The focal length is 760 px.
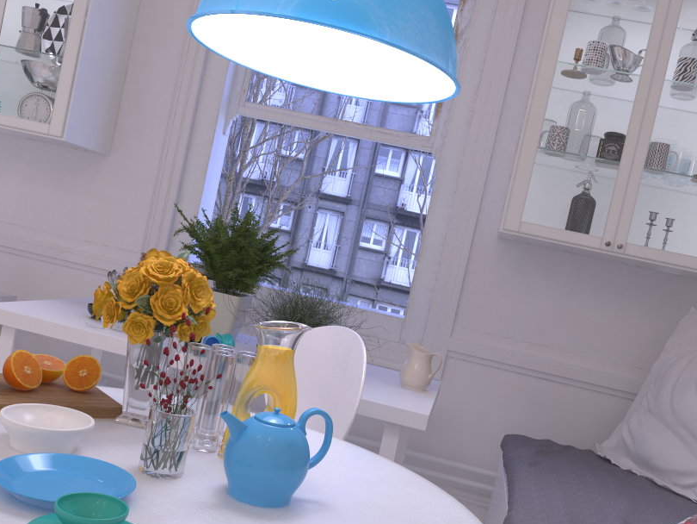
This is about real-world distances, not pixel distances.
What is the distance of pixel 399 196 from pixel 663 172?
3986mm

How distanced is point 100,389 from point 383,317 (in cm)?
187

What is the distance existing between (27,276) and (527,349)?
232 cm

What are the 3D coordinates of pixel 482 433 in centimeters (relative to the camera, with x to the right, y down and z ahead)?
(57, 73, 323)

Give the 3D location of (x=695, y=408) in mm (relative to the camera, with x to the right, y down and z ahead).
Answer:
(1204, 505, 2612)

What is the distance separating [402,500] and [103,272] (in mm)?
2508

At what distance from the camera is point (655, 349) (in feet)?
10.2

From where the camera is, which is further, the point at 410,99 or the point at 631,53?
the point at 631,53

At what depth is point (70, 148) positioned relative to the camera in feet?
11.7

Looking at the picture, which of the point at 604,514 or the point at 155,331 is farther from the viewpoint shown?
the point at 604,514

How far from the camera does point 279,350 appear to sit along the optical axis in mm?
1384

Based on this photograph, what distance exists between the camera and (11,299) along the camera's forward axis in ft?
11.0

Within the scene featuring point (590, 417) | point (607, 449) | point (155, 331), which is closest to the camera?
point (155, 331)

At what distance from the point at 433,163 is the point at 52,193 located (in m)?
3.74

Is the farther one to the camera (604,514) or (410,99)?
(604,514)

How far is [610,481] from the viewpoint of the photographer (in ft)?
8.21

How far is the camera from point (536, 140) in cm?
283

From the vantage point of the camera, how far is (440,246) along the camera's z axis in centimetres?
331

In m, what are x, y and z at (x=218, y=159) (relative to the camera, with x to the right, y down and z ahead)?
(-0.61, -0.48, 3.61)

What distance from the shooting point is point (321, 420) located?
204 cm

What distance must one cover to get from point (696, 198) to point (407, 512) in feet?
6.37

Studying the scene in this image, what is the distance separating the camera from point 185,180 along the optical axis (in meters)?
3.51

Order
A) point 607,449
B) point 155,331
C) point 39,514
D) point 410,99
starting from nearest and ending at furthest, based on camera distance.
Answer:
point 39,514 → point 155,331 → point 410,99 → point 607,449
